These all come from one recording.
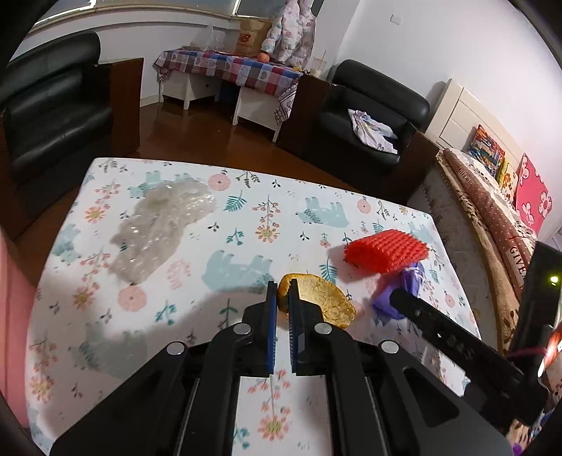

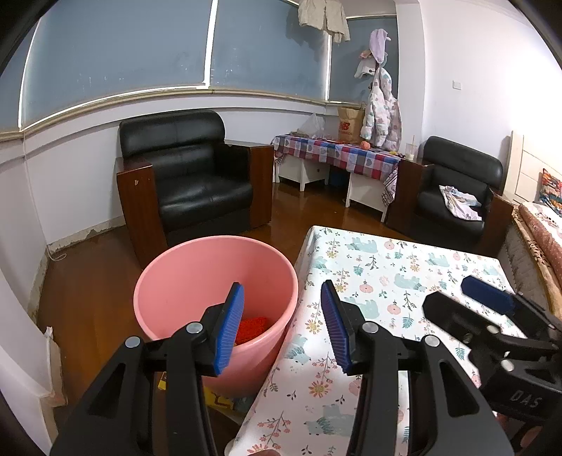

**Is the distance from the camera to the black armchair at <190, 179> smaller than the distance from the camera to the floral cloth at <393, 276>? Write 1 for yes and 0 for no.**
0

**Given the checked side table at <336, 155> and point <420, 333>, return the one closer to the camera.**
point <420, 333>

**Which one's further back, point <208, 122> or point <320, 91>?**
point <320, 91>

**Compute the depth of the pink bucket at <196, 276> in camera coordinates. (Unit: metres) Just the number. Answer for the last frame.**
0.352

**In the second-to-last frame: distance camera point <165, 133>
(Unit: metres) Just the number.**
1.168

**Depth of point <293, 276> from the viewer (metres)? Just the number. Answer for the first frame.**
0.138

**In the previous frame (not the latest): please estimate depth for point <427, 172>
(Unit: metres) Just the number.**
1.030

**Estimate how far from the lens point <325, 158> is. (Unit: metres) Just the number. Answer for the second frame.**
1.782

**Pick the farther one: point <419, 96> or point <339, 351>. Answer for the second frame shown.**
point <419, 96>

